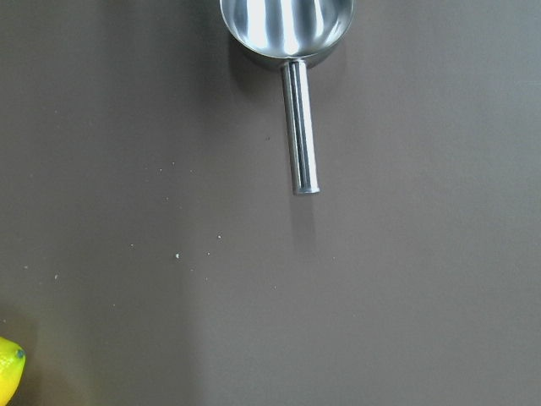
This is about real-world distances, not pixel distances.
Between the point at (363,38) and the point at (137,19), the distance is 18.5 centimeters.
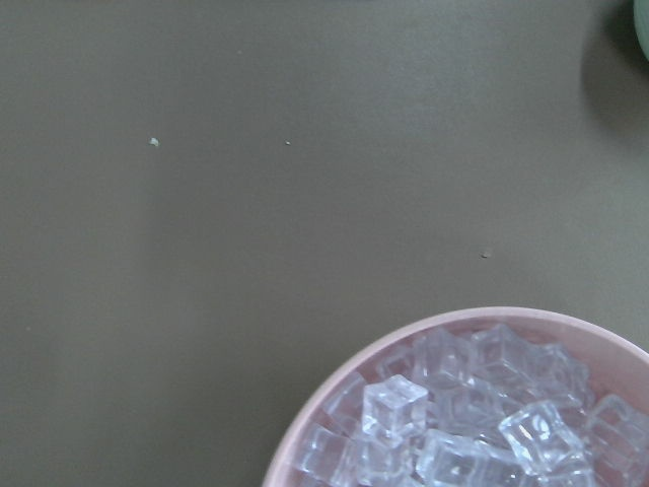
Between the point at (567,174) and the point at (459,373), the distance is 16.1 centimeters.
